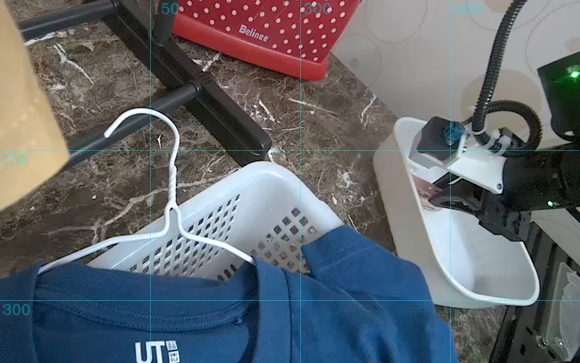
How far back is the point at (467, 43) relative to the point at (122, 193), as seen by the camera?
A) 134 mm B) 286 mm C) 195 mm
B)
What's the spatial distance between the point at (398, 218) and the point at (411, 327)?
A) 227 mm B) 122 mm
A)
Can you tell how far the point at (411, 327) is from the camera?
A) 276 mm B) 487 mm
A)
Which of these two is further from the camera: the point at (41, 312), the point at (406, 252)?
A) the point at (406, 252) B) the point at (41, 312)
A)
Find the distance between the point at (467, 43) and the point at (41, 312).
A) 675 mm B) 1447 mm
A)
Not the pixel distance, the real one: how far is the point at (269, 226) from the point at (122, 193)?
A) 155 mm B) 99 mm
A)
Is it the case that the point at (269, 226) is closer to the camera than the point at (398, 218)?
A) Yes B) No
A)
